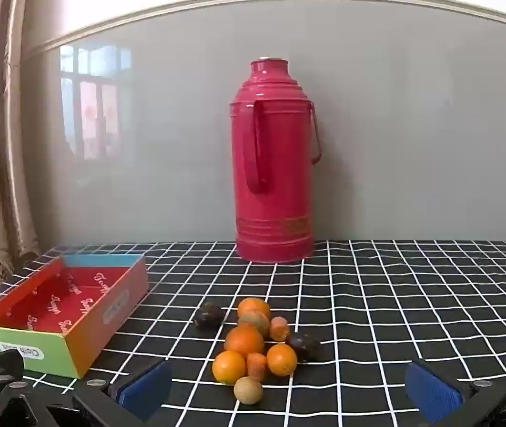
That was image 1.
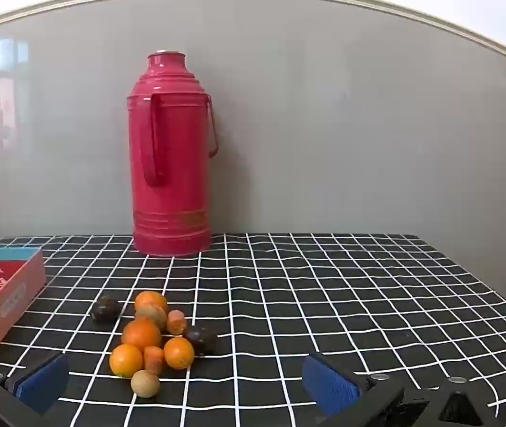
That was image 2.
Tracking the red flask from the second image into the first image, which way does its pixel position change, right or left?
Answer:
right
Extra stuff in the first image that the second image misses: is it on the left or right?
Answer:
left
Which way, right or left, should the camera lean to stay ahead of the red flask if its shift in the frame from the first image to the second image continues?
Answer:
left
